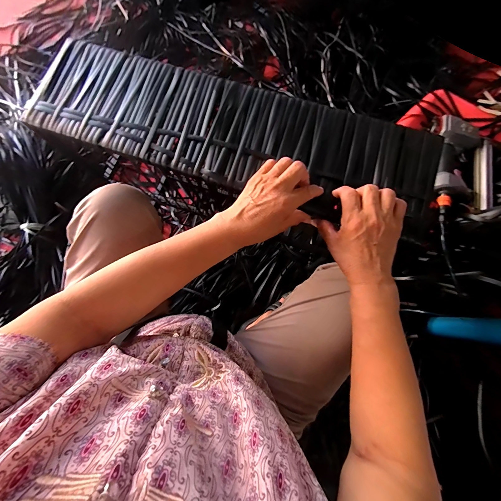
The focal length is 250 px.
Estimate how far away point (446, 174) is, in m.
0.566
